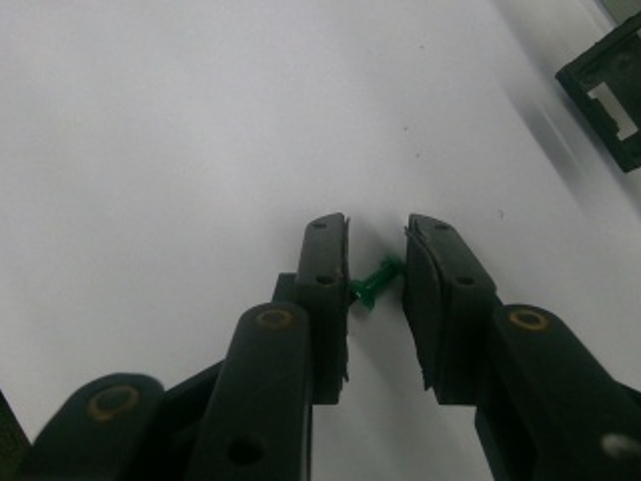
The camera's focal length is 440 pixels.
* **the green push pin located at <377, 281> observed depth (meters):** 0.108
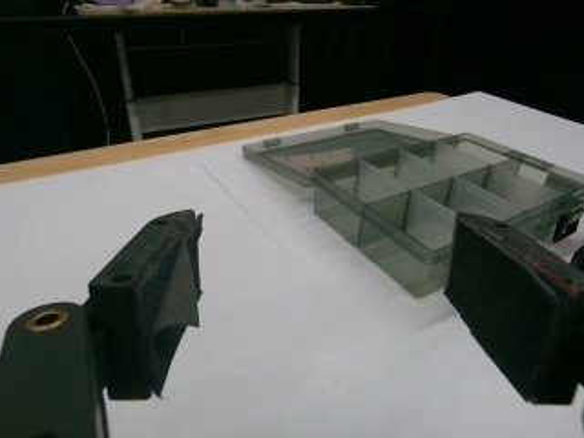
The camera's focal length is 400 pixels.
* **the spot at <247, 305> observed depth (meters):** 0.329
